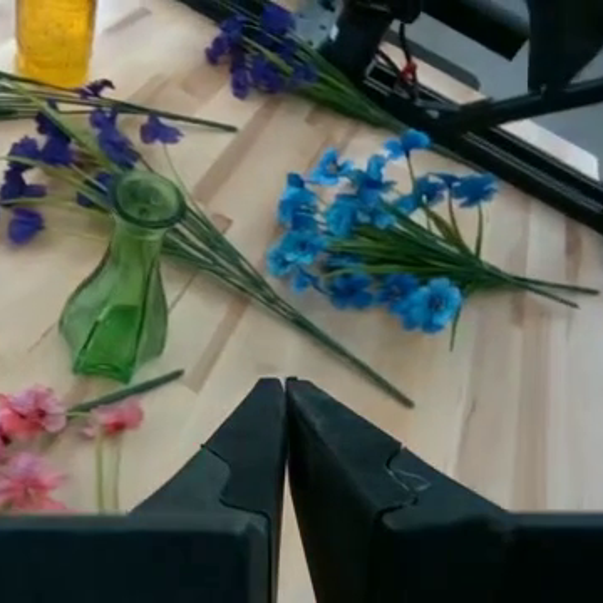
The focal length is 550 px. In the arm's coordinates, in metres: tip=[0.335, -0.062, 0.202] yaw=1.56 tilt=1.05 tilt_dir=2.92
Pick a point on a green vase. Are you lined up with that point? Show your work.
Green vase: at (121, 287)
Where the gripper would land if lowered straight down: (110, 592)
Offset right in the picture ≈ -0.025 m (measured parallel to the ground, though from here the point appears right of the landing spot)
Offset up in the picture ≈ 0.129 m
Picture right, in the arm's axes = (cos(yaw), sin(yaw)) = (cos(1.56), sin(1.56)) = (0.011, 1.000)
Picture up, in the arm's axes = (-sin(yaw), cos(yaw)) = (-1.000, 0.011)
Move = offset right · picture right + offset up · picture up = -0.025 · (0.011, 1.000) + 0.129 · (-1.000, 0.011) = (-0.129, -0.024) m
New position = tip + move = (0.335, -0.062) + (-0.129, -0.024) = (0.206, -0.086) m
Distance to move = √((-0.129)² + (-0.024)²) = 0.131 m
Lined up (within 0.02 m)? 0.131 ≥ 0.02, so no
